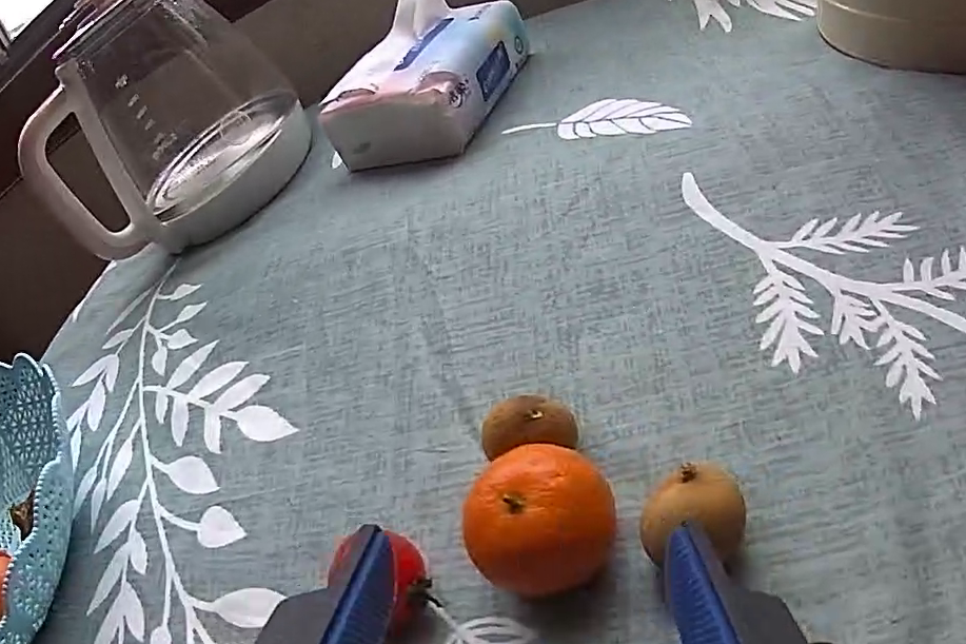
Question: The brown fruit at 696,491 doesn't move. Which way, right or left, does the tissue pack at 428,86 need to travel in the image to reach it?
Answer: Right.

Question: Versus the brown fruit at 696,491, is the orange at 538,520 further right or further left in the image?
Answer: Left.

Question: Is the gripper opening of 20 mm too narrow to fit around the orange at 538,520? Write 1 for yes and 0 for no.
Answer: 1

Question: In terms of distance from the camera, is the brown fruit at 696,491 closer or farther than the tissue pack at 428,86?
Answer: Closer.

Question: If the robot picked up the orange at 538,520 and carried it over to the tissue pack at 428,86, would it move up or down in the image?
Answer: Up.

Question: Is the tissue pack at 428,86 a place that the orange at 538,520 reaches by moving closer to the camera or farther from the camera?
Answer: Farther.

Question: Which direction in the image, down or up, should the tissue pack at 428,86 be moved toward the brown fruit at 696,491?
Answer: Down.

